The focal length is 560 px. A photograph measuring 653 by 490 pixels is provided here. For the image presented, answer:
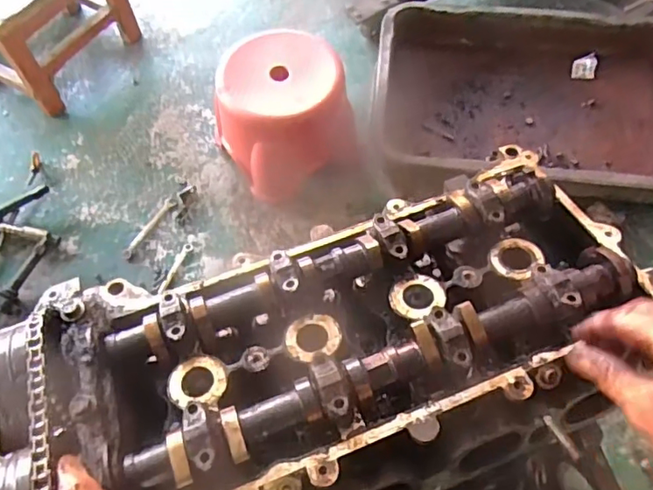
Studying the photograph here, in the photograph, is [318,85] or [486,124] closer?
[318,85]

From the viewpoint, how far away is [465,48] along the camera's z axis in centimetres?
111.6

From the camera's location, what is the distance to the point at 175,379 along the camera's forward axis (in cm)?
39.8

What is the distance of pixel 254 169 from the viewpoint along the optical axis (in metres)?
1.02

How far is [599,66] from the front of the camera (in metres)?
1.12

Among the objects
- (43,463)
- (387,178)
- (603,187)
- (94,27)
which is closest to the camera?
(43,463)

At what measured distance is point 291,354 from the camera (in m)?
0.40

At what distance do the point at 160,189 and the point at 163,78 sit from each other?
0.29 m

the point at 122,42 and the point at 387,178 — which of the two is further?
the point at 122,42

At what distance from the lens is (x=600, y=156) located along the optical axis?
1150mm

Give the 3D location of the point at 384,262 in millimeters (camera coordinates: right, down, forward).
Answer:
(46, 13, 437)

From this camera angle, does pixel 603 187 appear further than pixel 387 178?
No

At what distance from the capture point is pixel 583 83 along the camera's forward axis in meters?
1.14

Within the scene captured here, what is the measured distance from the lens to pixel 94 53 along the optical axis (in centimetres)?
122.0

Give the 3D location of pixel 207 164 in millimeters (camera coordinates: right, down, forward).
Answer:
(-234, -160, 1099)

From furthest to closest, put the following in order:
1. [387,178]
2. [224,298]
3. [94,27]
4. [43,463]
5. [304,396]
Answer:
1. [94,27]
2. [387,178]
3. [224,298]
4. [304,396]
5. [43,463]

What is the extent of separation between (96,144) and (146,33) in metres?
0.31

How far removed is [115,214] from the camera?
1.06 m

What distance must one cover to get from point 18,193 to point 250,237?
0.45 meters

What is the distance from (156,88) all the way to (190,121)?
0.12 metres

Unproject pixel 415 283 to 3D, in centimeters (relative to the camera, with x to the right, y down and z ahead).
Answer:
(6.9, 3.0, 43.2)

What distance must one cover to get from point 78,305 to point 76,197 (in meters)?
0.74

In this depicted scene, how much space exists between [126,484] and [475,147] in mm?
999
